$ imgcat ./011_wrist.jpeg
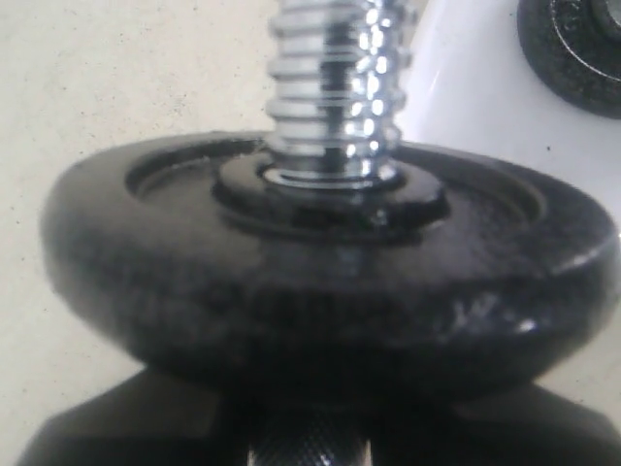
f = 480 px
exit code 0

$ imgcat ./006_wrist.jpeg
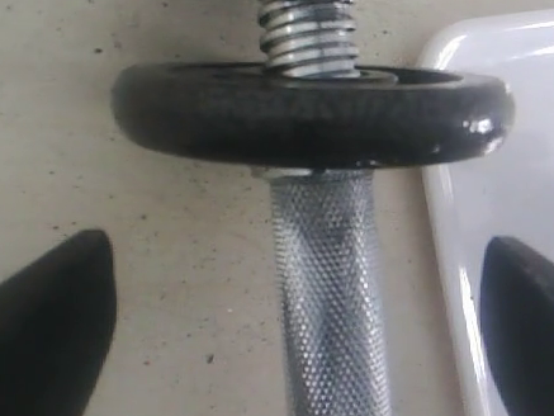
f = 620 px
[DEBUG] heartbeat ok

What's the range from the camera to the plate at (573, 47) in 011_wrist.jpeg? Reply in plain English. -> Seen from the camera, the plate at (573, 47) in 011_wrist.jpeg lies at a depth of 20 centimeters.
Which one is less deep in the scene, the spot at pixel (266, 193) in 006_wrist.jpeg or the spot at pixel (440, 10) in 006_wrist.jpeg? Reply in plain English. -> Of the spot at pixel (266, 193) in 006_wrist.jpeg and the spot at pixel (440, 10) in 006_wrist.jpeg, the lower depth value goes to the spot at pixel (266, 193) in 006_wrist.jpeg.
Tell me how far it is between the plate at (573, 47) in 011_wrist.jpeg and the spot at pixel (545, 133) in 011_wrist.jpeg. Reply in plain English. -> From the plate at (573, 47) in 011_wrist.jpeg to the spot at pixel (545, 133) in 011_wrist.jpeg it is 4 centimeters.
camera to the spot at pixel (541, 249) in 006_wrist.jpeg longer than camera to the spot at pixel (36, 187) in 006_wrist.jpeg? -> Yep.
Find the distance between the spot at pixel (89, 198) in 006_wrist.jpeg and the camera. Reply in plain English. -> The camera depth at the spot at pixel (89, 198) in 006_wrist.jpeg is 17 centimeters.
